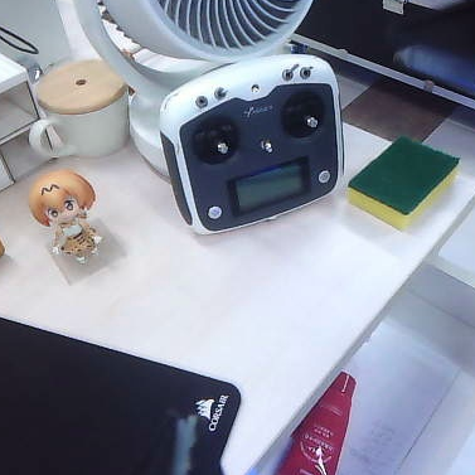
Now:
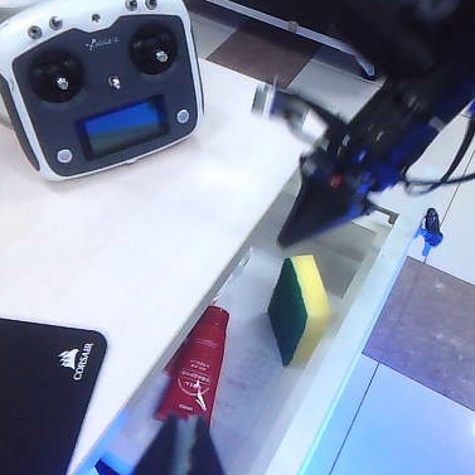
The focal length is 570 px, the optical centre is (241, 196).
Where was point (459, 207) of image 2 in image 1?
out of view
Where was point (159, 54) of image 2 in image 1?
[309, 120]
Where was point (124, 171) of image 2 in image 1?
[265, 228]
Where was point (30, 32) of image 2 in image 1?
[198, 101]
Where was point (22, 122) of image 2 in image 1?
[181, 181]
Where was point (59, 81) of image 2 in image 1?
[220, 145]
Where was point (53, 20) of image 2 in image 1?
[218, 91]
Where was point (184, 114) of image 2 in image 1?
[325, 174]
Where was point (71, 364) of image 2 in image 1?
[207, 414]
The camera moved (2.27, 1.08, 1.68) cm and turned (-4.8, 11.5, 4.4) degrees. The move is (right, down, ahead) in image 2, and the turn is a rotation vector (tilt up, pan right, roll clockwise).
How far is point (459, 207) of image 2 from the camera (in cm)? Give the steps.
Match in image 1: out of view, so can't triangulate
Depth ≈ 157.0 cm
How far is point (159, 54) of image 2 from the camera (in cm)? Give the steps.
Match in image 1: (309, 120)
Lens distortion: small
With the camera's turn undone = (309, 120) rotated by (4.8, -11.5, -4.4) degrees = (186, 70)
Disparity in x = 186 − 159 = 27 px
Pixels from centre = 186 − 241 = -55 px
Depth = (focal length × move right − pixels from centre × move ahead) ÷ disparity = (570 × 2.27 − (-55) × 1.68) ÷ 27 = (1293.9 − (-92.4)) ÷ 27 = 1386.3 ÷ 27 = 51.3 cm
